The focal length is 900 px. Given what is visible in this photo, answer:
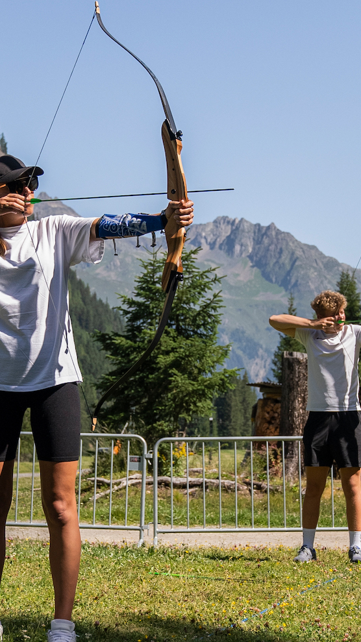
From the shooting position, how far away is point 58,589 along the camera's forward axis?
412 cm

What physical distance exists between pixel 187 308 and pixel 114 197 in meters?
22.3

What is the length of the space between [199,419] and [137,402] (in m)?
7.30

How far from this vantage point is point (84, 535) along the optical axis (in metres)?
10.2

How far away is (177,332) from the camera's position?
87.4 ft

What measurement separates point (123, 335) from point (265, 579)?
20095 mm

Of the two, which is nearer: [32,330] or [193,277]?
[32,330]

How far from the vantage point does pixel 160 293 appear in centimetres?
2582

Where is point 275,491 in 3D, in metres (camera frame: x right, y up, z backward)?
(1.59, -2.86, -15.24)

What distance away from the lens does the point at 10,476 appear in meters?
4.32

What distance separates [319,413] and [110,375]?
1722 cm

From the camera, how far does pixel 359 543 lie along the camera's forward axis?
7.76 metres

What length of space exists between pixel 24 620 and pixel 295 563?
3375 millimetres

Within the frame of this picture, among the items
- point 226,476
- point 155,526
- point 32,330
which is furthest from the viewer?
point 226,476

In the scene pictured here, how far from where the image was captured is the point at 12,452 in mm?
4345

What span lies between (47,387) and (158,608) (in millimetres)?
1980

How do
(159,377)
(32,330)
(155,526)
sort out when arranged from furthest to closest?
(159,377) → (155,526) → (32,330)

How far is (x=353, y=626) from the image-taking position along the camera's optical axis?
5.11m

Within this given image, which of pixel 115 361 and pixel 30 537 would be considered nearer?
pixel 30 537

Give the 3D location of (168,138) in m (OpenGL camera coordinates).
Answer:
(-0.06, 0.90, -4.43)

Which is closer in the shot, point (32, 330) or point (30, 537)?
point (32, 330)

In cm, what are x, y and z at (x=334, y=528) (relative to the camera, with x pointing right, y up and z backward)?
(167, -224, -986)

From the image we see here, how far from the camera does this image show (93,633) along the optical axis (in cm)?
457
